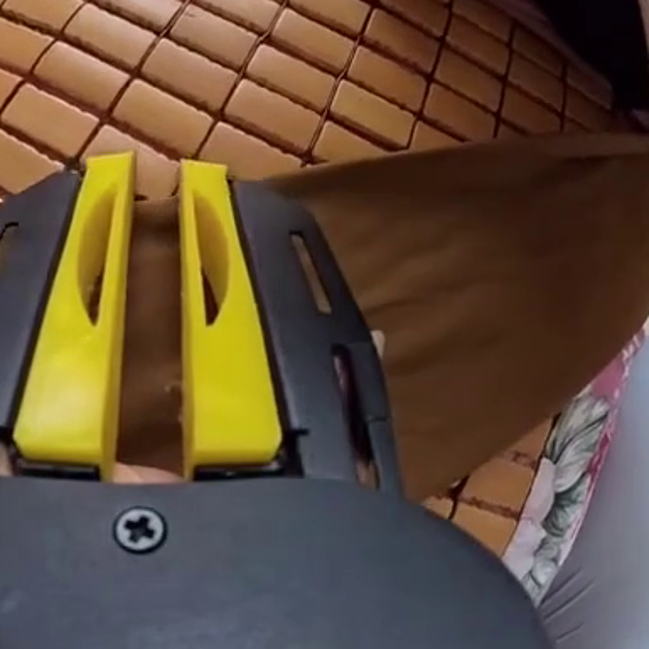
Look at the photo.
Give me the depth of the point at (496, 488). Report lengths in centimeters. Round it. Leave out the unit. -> 22
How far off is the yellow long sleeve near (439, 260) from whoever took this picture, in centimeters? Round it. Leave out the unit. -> 21
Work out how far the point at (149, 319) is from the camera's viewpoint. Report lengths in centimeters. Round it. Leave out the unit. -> 16
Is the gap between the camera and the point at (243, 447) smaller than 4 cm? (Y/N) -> N
